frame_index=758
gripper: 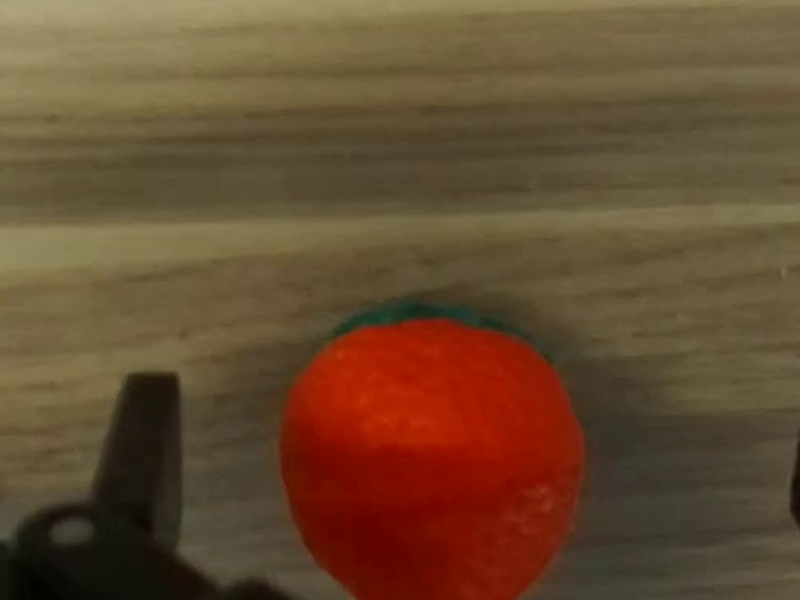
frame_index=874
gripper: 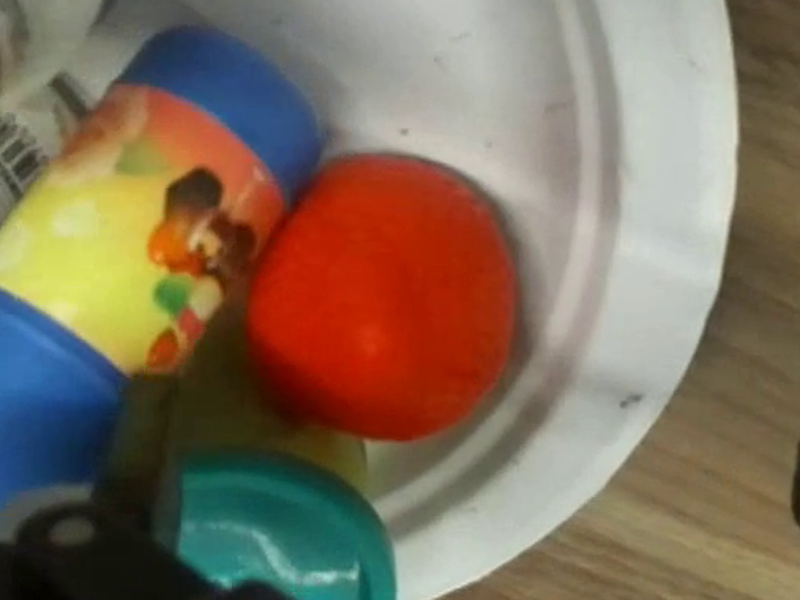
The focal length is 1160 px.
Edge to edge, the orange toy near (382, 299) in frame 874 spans four centimetres.
